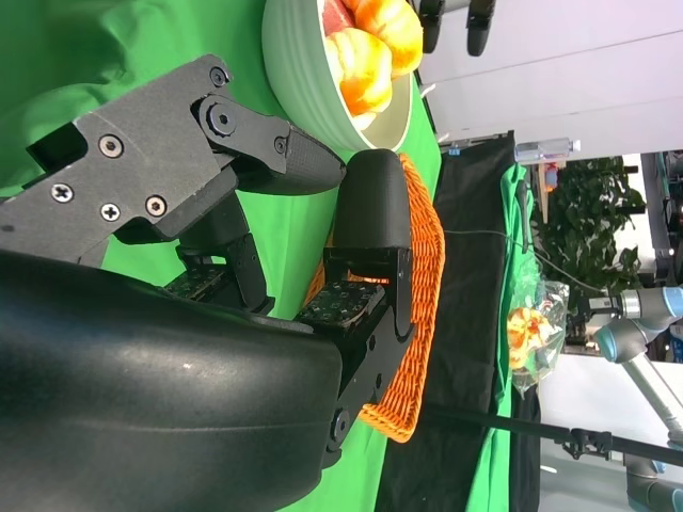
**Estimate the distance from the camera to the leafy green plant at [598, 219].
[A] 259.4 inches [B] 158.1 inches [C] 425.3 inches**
[B] 158.1 inches

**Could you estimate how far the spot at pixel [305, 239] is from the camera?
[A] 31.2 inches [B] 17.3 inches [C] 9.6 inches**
[B] 17.3 inches

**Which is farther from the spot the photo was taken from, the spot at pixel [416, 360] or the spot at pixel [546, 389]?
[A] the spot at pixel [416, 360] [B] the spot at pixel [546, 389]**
[B] the spot at pixel [546, 389]

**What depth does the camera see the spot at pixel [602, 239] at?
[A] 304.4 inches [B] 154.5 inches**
[B] 154.5 inches

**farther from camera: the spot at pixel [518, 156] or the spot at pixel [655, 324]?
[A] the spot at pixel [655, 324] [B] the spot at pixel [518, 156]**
[B] the spot at pixel [518, 156]

